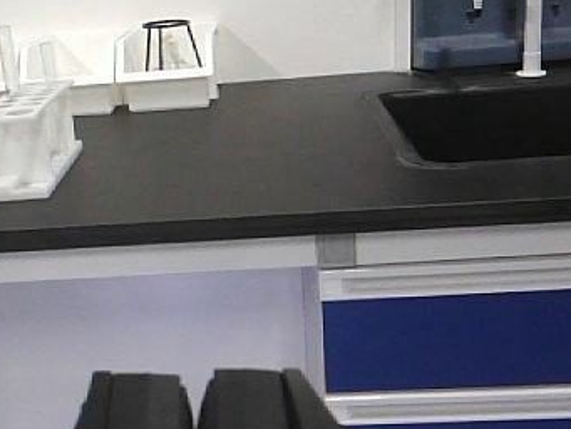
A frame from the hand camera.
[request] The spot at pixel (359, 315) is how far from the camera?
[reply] 876 millimetres
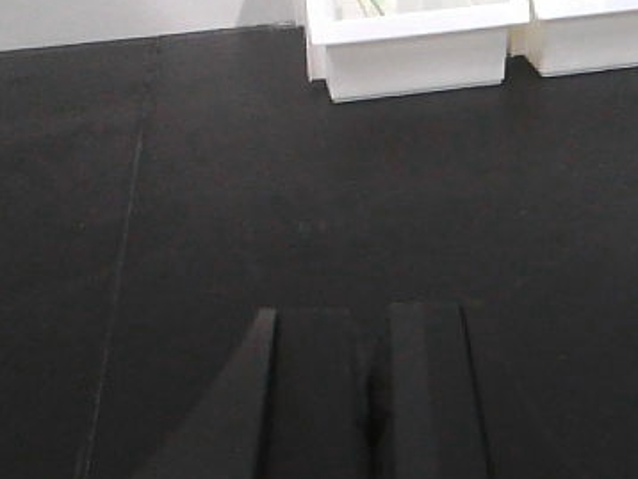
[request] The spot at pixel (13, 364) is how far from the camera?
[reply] 415 millimetres
